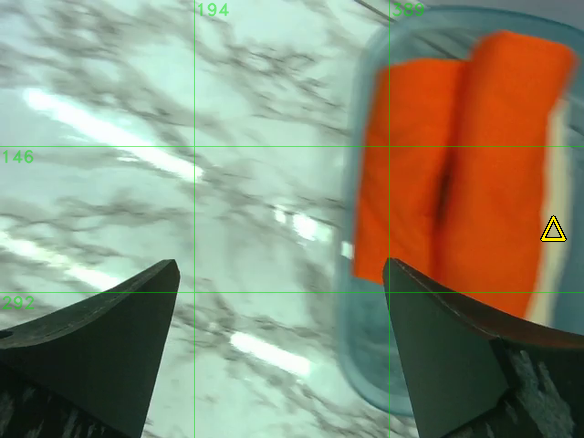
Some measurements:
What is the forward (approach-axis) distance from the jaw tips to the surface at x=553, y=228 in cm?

12.9 cm

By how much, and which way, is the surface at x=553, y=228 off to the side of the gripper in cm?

25.4 cm right

